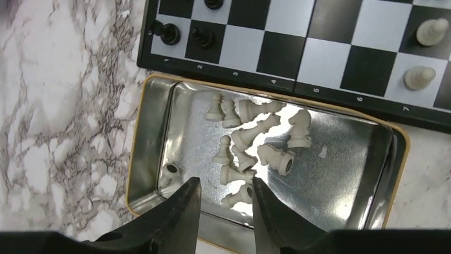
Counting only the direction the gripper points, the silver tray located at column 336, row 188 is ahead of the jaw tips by 0.039 m.
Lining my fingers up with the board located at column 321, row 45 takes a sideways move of 0.068 m right.
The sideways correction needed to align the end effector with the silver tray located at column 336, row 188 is 0.086 m right.
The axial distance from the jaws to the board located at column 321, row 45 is 0.107 m.
